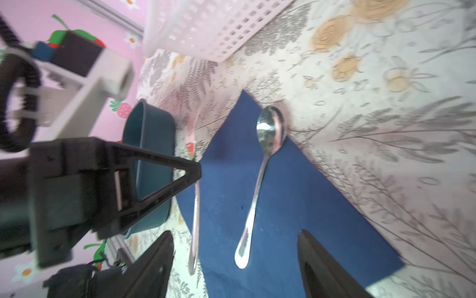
If the arm was aimed at the silver spoon seen at x=268, y=134 but stopped at the silver fork seen at x=196, y=206, on which side of its target did it miss, left or right?
left
Should someone behind the camera, looking the same way, grab the teal tray seen at x=152, y=134 with their left or right hand if they want to reach across their body?
right
If the photo were rotated 180 degrees, which side of the silver fork seen at x=196, y=206 would the silver spoon seen at x=268, y=134 be on, left or right?
left
